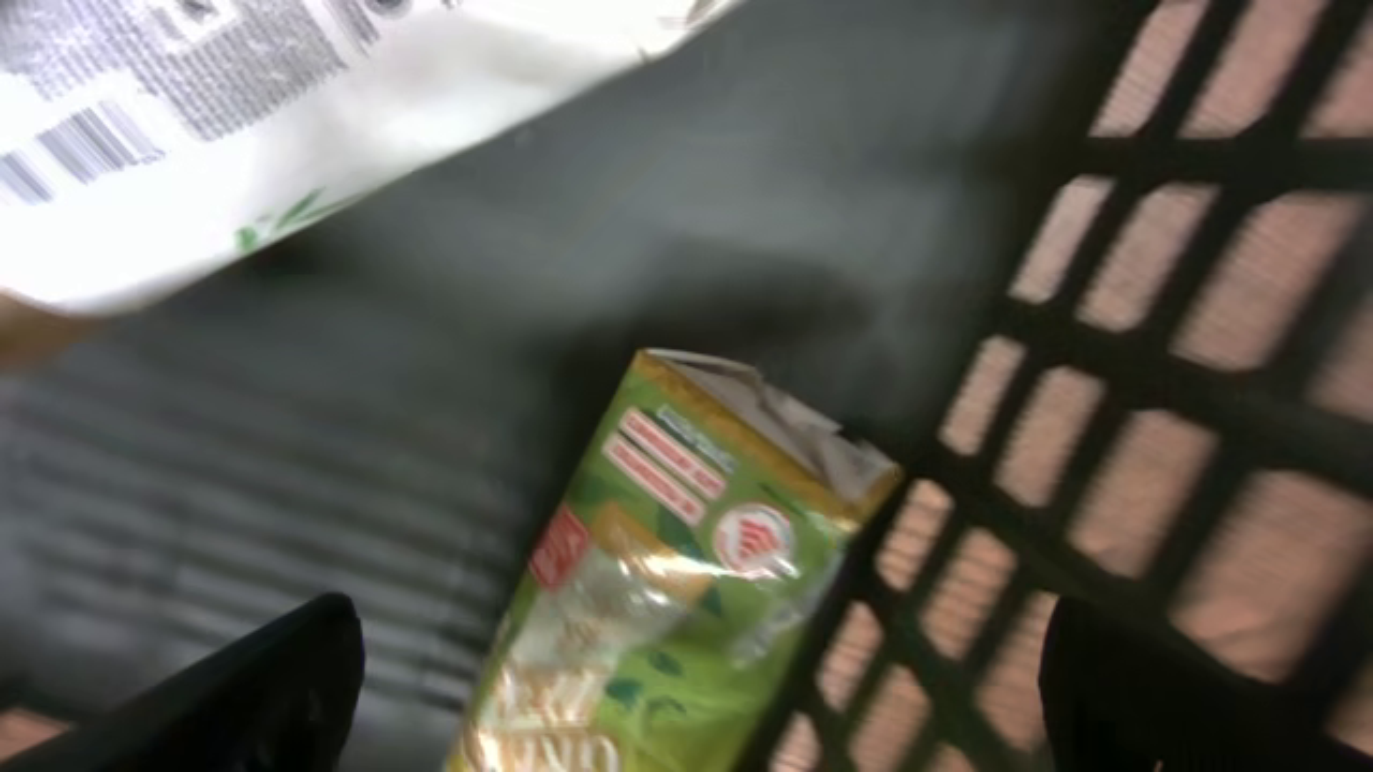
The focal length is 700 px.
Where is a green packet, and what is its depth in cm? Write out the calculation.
Position in the image: (721, 500)
Opposite edges: (542, 539), (785, 666)
Span in pixels = √((785 - 542)² + (666 - 539)²) = 274 px
Physical span ≈ 6.5 cm
Depth = focal length × physical span / span in pixels = 700 × 6.5 / 274 = 16.6 cm
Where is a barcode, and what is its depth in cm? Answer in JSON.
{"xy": [97, 142], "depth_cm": 12.3}
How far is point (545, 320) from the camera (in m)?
0.177
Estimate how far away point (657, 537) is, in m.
0.154
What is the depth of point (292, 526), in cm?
19.0
